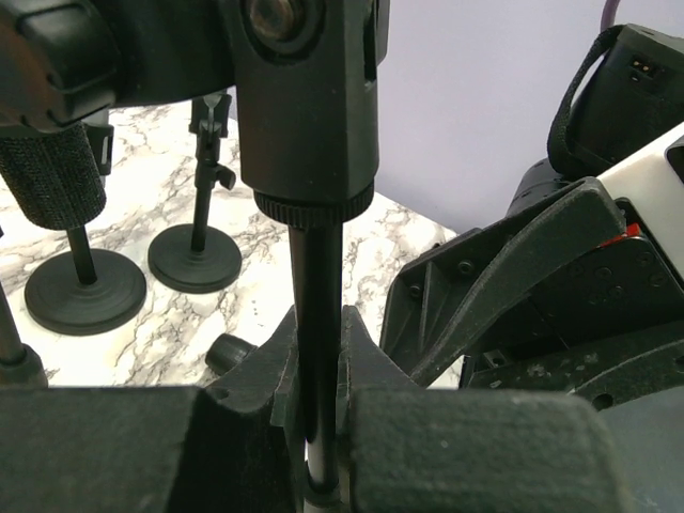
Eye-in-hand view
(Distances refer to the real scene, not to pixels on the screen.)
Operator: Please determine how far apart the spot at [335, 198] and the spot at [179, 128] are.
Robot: Approx. 76.5 centimetres
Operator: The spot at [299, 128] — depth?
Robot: Approx. 6.3 centimetres
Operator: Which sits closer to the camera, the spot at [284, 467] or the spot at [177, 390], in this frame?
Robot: The spot at [177, 390]
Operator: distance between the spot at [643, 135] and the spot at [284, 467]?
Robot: Approx. 21.7 centimetres
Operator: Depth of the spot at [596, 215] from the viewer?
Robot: Approx. 14.3 centimetres
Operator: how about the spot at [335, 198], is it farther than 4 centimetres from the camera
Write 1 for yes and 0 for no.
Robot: 1
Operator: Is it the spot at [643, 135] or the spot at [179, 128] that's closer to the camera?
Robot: The spot at [643, 135]
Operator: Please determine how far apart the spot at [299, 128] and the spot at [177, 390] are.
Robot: Approx. 4.2 centimetres
